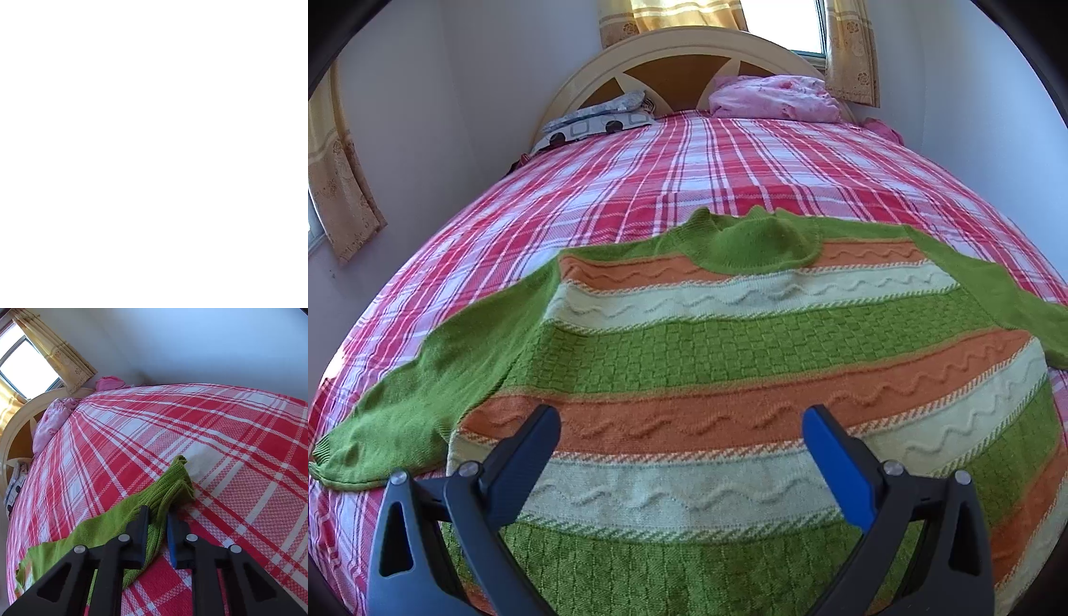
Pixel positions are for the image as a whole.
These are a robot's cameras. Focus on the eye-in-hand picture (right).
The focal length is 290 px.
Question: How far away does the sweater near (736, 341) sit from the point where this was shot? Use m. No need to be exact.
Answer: 0.17 m

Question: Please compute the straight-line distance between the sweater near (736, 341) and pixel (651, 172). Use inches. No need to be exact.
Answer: 16 in

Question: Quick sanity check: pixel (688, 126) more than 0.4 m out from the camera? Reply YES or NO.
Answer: YES

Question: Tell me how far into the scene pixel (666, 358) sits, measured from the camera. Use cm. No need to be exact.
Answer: 17 cm

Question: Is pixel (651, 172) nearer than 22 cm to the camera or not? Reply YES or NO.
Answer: NO

